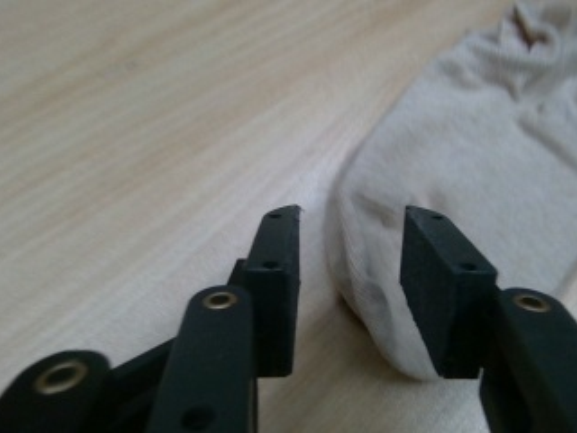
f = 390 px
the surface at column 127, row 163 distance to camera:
15.9cm
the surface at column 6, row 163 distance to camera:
16.1cm
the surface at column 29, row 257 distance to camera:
14.1cm
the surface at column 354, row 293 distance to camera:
11.5cm
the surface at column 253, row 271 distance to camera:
7.5cm
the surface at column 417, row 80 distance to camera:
17.4cm
